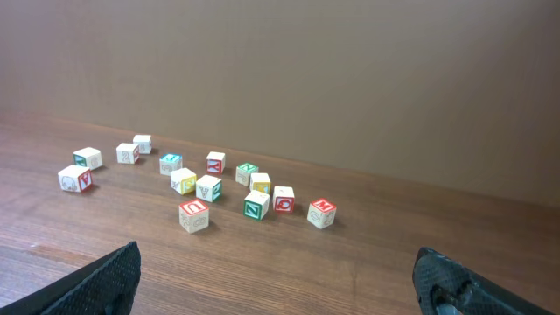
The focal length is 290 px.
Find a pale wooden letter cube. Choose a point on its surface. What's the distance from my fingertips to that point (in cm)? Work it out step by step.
Where the fingertips would meet: pixel (276, 260), depth ≈ 9.5 cm
Pale wooden letter cube: pixel (193, 209), depth ≈ 38.2 cm
Ahead = object depth − fingertip depth = 38.2 − 9.5 = 28.7 cm
Right of the fingertips ≈ -11.2 cm
Down from the fingertips ≈ 3.7 cm
Distance = √(ahead² + right² + down²) = √(28.7² + (-11.2)² + 3.7²) = 31.0 cm
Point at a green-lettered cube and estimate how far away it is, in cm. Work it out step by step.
Position in the image: (255, 205)
Edges: (252, 217), (260, 192)
Span in the image = √((260 − 252)² + (217 − 192)²) = 26 px
Physical span ≈ 3.9 cm
Distance from the camera = focal length × physical span / span in the image = 290 × 3.9 / 26 = 43.5 cm
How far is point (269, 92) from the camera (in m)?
0.59
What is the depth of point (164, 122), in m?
0.66
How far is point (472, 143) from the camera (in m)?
0.56
